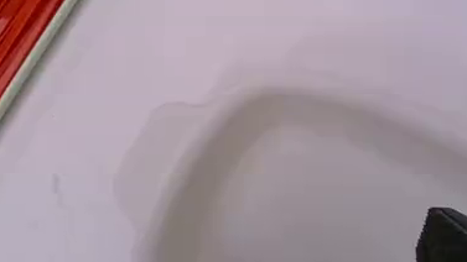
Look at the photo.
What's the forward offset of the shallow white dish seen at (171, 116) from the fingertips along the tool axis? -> It's 16.6 cm.
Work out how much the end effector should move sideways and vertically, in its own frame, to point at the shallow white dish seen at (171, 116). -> Shift 1.0 cm left and 7.7 cm down.
